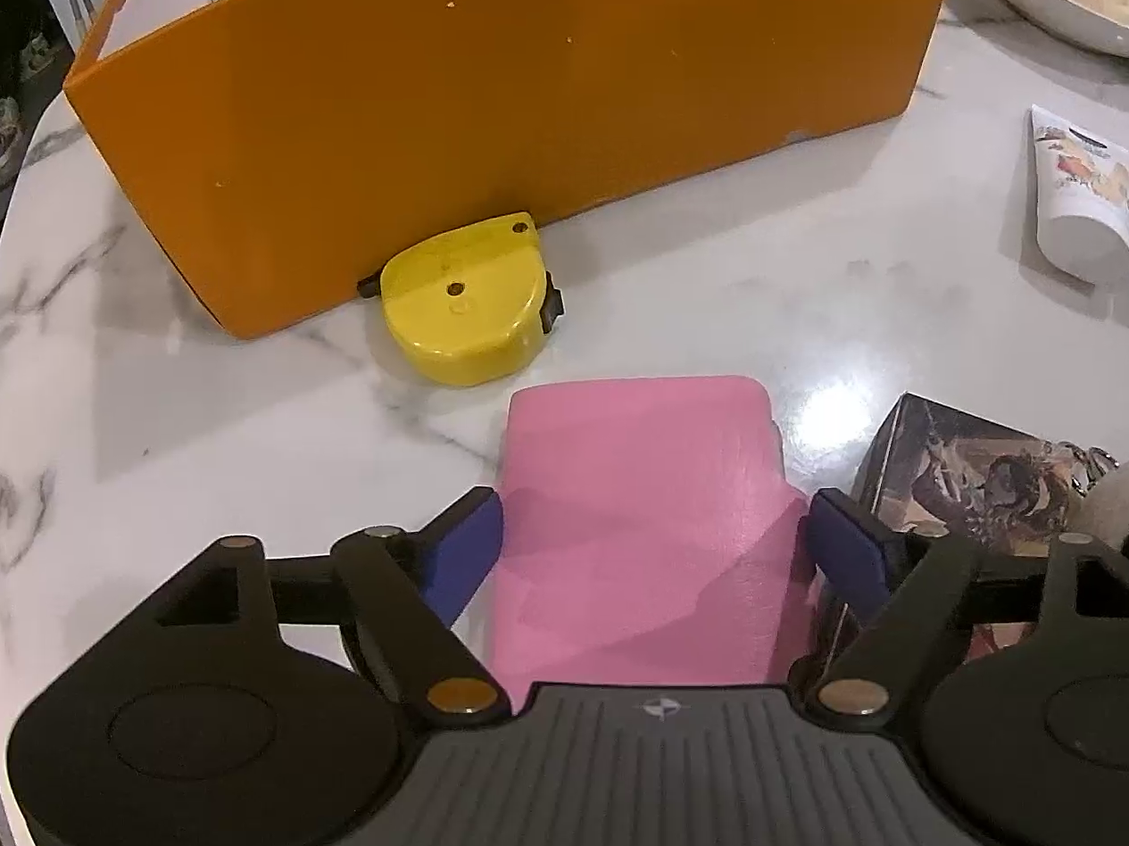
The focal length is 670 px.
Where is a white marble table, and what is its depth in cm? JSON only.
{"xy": [213, 389], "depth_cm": 19.5}
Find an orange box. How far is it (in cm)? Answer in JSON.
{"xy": [518, 75], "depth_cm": 17.6}
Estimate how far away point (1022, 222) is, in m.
0.243
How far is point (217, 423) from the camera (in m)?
0.188
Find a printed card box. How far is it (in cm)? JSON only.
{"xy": [965, 469], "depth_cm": 16.0}
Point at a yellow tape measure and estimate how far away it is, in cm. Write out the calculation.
Position in the image: (464, 302)
Opposite edges: (387, 330), (551, 282)
Apparent size = sqrt((551 - 387)**2 + (330 - 282)**2) = 171 px
Real size ~ 5.1 cm
Distance = focal length * real size / apparent size = 670 * 5.1 / 171 = 20.0 cm
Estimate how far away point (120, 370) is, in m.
0.197
